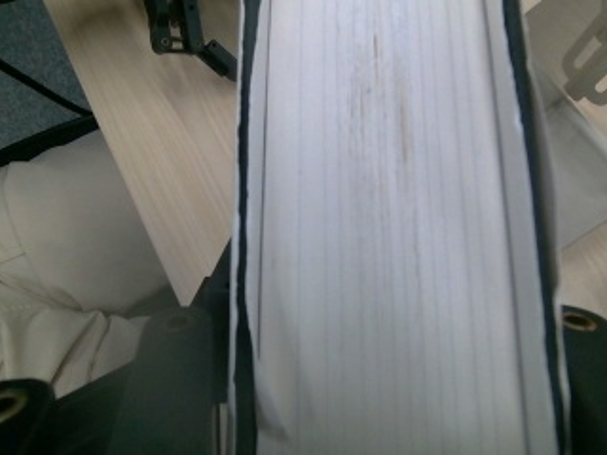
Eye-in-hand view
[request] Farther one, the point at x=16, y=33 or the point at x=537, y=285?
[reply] point at x=16, y=33
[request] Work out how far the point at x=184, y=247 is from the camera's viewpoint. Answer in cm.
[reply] 30.6
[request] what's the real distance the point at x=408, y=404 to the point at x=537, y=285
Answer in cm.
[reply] 2.7
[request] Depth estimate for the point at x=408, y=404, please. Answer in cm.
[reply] 6.2
